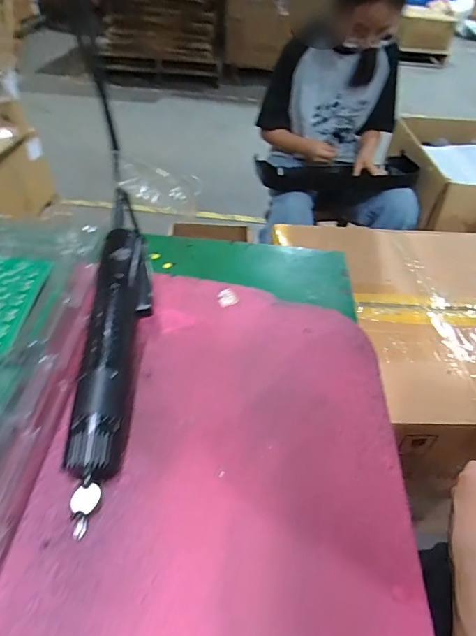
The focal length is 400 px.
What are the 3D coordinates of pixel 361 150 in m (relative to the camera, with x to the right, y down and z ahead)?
(0.371, -0.503, 1.207)

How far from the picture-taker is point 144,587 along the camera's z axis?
8.45 inches

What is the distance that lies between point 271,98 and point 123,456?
1.167 metres

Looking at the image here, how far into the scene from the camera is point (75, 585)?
21.2 centimetres

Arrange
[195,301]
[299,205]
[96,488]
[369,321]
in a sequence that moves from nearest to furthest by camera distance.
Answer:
[96,488] < [195,301] < [369,321] < [299,205]

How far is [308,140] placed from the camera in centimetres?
117.3

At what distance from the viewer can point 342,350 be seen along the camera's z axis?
0.338m

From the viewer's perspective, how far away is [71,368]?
0.305m

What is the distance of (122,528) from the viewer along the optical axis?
0.233 meters

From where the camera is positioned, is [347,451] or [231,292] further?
[231,292]

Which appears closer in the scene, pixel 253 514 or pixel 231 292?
pixel 253 514

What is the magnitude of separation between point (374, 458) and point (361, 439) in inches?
0.58

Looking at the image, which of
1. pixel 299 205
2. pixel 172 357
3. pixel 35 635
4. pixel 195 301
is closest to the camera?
pixel 35 635

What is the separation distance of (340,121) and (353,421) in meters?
1.148

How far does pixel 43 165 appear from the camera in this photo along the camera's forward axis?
1.661 m

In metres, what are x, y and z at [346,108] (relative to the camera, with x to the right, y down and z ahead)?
(0.318, -0.613, 1.177)

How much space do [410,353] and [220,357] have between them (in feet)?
1.510

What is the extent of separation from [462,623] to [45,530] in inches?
13.31

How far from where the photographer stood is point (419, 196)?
1142mm

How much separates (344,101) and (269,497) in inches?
47.73

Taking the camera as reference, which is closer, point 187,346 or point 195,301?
point 187,346

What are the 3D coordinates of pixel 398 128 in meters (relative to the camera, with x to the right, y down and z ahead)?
(0.499, -0.588, 1.245)

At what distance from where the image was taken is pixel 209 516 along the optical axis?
0.792 ft
